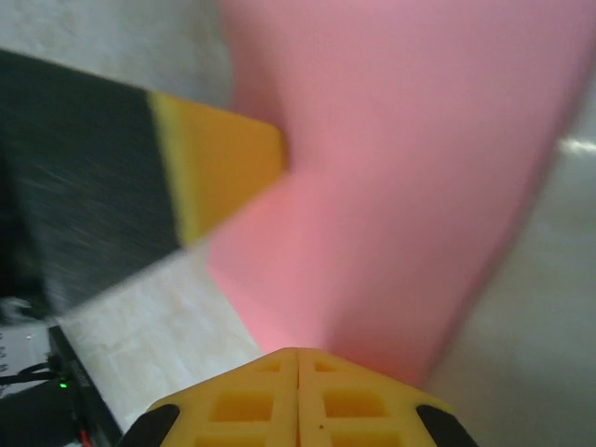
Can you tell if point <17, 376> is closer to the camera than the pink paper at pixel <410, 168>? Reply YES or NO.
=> NO.
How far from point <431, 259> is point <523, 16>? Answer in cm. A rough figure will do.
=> 5cm.
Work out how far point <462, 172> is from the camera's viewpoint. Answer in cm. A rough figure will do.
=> 7cm.
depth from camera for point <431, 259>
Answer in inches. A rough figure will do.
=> 3in.
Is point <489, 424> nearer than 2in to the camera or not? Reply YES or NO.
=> NO.
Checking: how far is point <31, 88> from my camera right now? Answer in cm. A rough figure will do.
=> 6cm.
